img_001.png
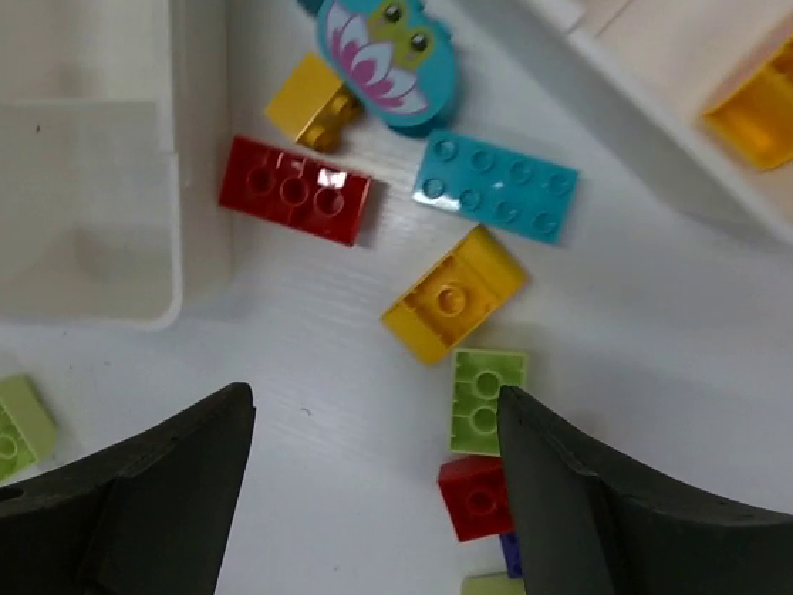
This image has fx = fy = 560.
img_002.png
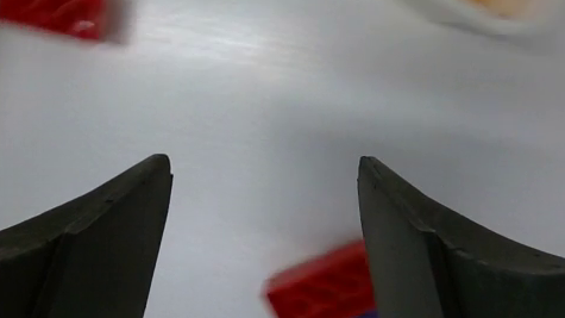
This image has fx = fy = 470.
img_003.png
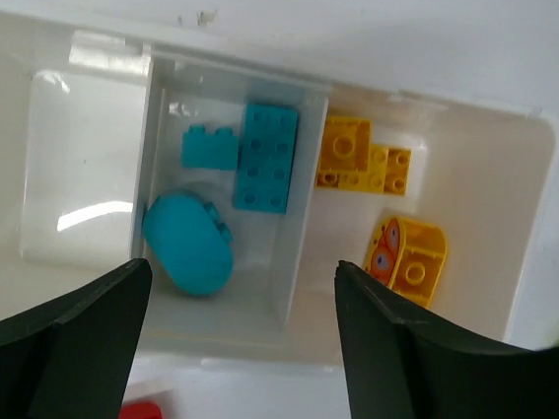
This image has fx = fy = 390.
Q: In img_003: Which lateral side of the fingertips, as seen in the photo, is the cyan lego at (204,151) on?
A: Left
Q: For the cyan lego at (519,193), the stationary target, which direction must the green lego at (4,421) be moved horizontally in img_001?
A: Right
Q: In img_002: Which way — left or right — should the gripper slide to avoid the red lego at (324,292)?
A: Left
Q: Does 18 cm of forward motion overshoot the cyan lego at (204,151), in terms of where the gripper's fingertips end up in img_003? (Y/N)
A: Y
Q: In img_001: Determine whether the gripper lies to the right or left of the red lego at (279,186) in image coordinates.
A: Right
